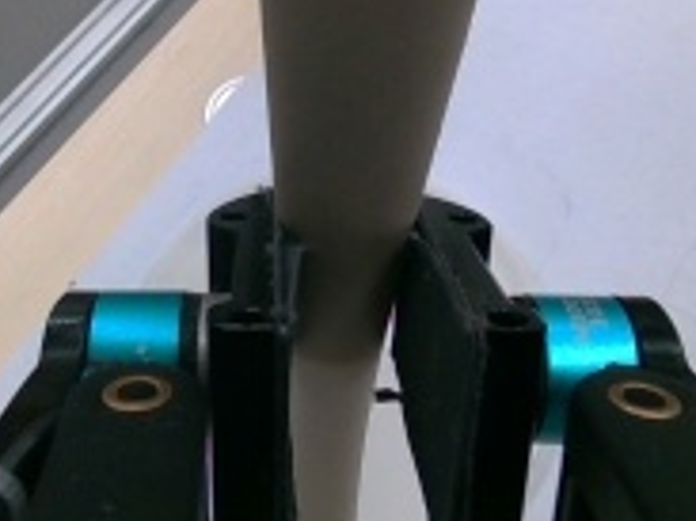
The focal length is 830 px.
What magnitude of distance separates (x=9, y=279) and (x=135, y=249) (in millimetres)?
71

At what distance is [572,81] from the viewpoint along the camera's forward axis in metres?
0.49

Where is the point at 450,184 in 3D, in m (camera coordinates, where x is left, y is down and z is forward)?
(-0.055, -0.043, 0.463)

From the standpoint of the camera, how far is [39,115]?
122.3 cm

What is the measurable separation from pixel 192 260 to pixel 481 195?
0.16 metres

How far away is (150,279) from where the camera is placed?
421 mm

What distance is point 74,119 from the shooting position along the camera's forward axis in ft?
4.00

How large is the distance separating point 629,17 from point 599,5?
0.02 m

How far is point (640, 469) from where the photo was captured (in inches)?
2.54

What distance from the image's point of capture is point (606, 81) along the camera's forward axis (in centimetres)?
49.6

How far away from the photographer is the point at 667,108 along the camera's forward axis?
0.49m

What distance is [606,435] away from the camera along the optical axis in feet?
0.23

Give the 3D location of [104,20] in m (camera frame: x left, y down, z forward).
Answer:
(0.401, -0.395, 1.304)

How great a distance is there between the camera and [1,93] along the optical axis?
1.24 metres

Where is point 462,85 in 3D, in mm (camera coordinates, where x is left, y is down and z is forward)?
(-66, -104, 491)
